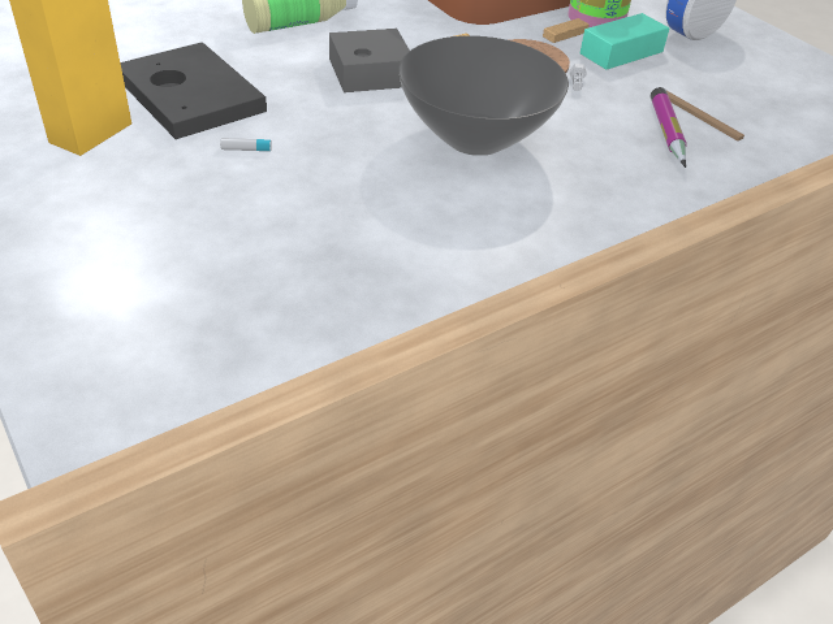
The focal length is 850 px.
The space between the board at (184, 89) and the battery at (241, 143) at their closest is 3.1 centimetres.
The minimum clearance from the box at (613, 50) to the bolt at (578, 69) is 3.4 centimetres.
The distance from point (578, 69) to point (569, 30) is 9.8 centimetres.
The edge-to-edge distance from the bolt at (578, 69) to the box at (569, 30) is 7.5 centimetres.
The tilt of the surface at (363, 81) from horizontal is 90 deg.
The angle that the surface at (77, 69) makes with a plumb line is 0 deg.
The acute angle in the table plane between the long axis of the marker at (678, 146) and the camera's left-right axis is 89 deg.
